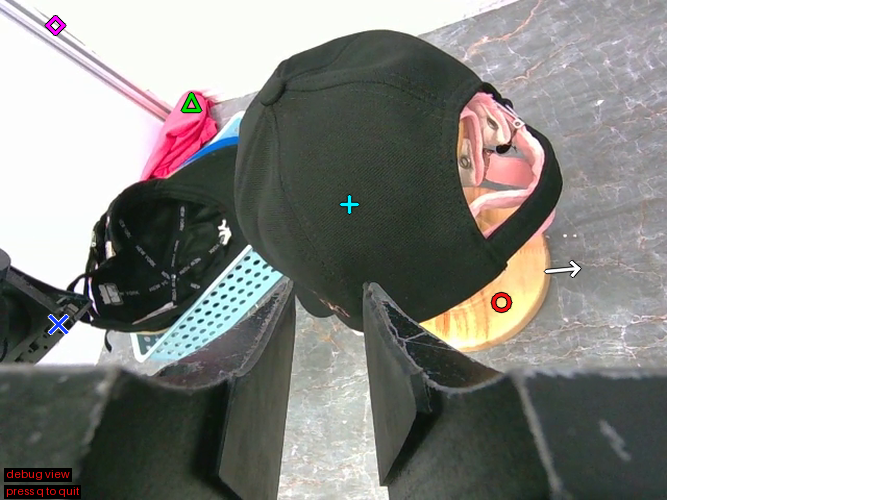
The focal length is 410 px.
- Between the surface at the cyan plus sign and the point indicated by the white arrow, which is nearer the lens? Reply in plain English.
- Weighing the point indicated by the white arrow against the surface at the cyan plus sign for camera distance, the nearer is the surface at the cyan plus sign.
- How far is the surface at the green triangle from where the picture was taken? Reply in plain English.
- The surface at the green triangle lies at roughly 76.4 cm from the camera.
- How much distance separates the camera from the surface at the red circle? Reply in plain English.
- The camera sees the surface at the red circle at a depth of 33.3 cm.
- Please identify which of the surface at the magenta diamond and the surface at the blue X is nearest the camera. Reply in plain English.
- Checking the surface at the magenta diamond against the surface at the blue X, the one with less depth is the surface at the blue X.
